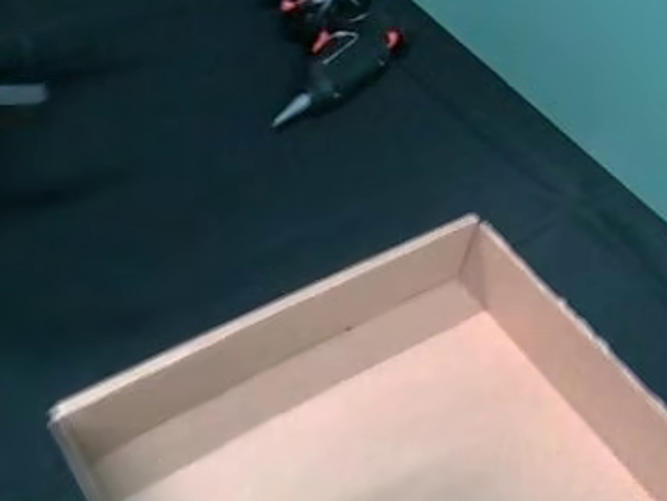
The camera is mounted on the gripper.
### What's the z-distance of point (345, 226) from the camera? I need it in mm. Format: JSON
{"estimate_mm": 384}

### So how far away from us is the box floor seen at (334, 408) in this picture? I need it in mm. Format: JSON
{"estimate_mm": 312}

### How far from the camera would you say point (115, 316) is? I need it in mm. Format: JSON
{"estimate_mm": 331}

